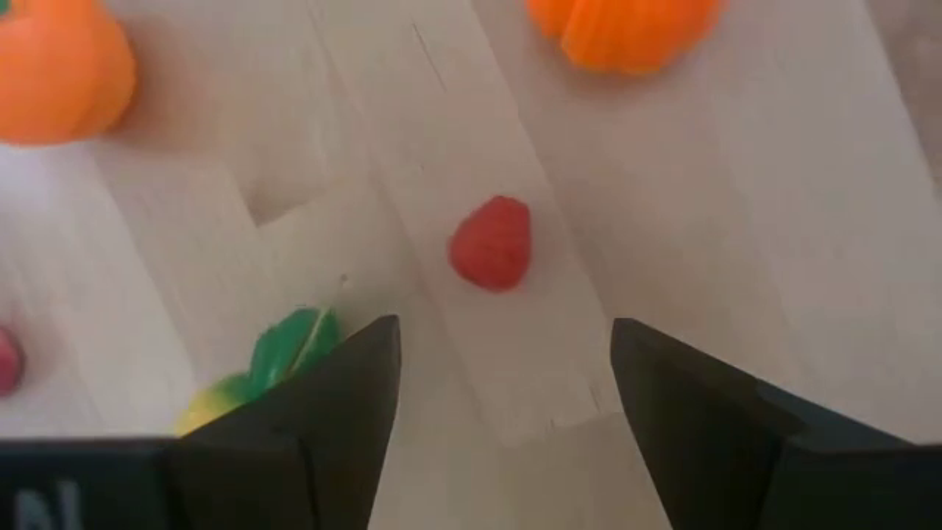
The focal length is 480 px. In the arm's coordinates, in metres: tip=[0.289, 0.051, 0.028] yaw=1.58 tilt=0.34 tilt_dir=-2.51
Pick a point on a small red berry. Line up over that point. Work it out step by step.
Small red berry: pixel (490, 242)
Where the gripper would land: (530, 309)
Offset right in the picture ≈ -0.010 m
Offset up in the picture ≈ 0.021 m
Picture right, in the arm's axes = (cos(yaw), sin(yaw)) = (cos(1.58), sin(1.58)) = (-0.009, 1.000)
Picture up, in the arm's axes = (-sin(yaw), cos(yaw)) = (-1.000, -0.009)
Move = offset right × picture right + offset up × picture up = -0.010 × (-0.009, 1.000) + 0.021 × (-1.000, -0.009) = (-0.021, -0.010) m
Target = tip + move = (0.289, 0.051) + (-0.021, -0.010) = (0.268, 0.041) m
Distance to move = √((-0.021)² + (-0.010)²) = 0.023 m
Already lined up (within 0.02 m)? 0.023 ≥ 0.02, so no
